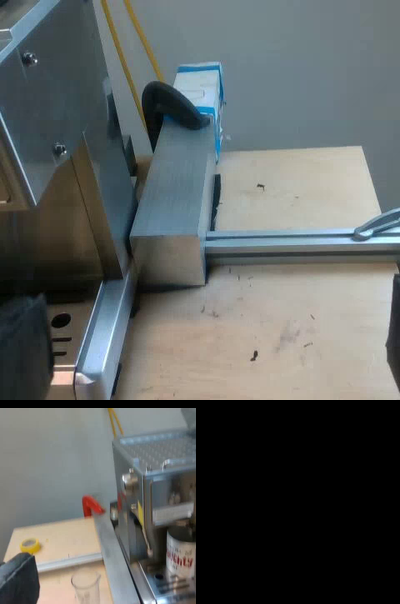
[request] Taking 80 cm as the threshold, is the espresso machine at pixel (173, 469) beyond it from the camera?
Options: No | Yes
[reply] No
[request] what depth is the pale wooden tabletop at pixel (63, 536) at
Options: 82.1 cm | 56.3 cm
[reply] 82.1 cm
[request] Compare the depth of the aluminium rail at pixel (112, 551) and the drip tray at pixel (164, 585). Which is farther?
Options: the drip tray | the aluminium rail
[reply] the aluminium rail
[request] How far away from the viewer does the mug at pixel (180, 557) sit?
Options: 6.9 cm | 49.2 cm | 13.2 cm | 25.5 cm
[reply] 49.2 cm
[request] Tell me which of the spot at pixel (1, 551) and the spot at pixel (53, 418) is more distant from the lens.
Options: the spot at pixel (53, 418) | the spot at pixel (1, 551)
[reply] the spot at pixel (1, 551)
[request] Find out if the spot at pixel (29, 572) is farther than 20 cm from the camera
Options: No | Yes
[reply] No
